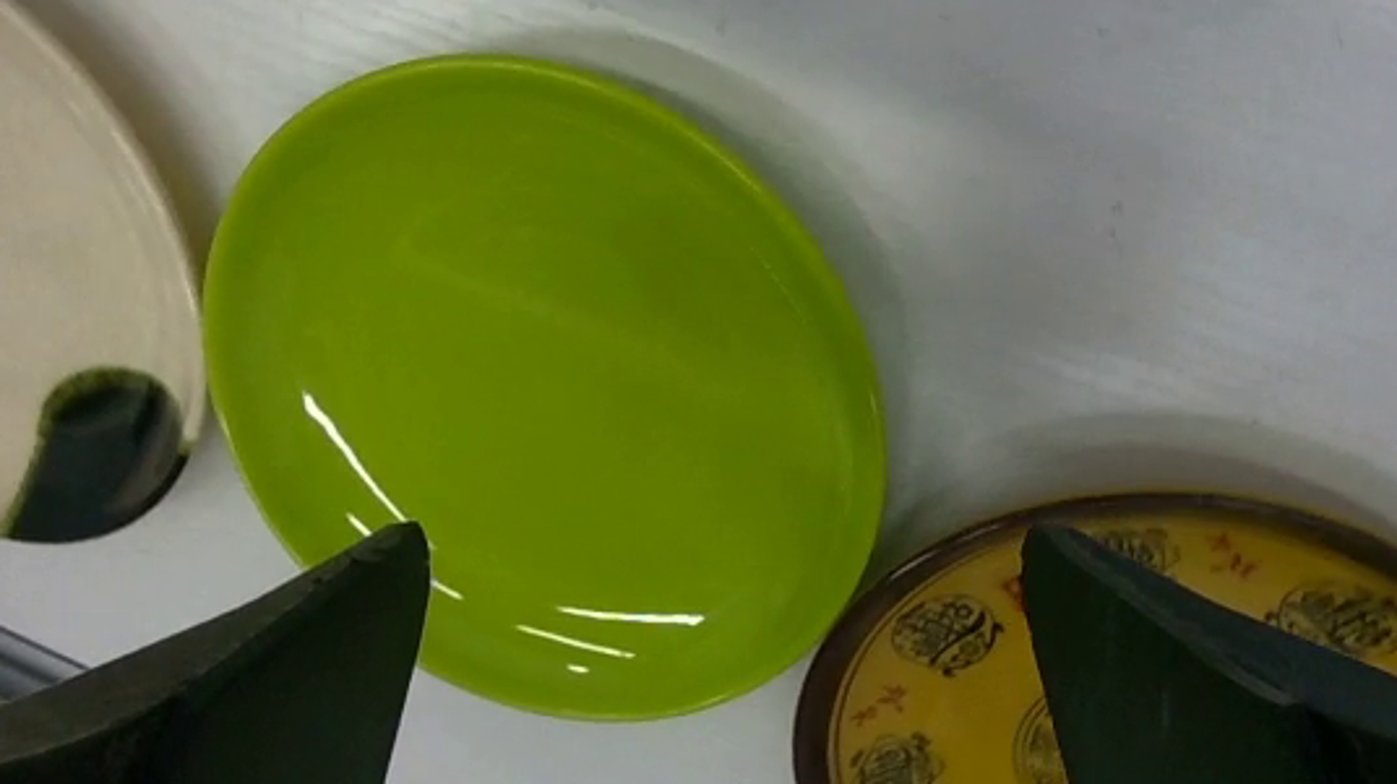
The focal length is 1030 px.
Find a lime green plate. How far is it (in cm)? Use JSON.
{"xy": [519, 319], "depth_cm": 21.4}
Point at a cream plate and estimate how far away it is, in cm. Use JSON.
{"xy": [45, 358], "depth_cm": 25.6}
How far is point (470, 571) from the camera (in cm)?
24.5
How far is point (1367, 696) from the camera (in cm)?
8.1
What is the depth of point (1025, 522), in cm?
19.8
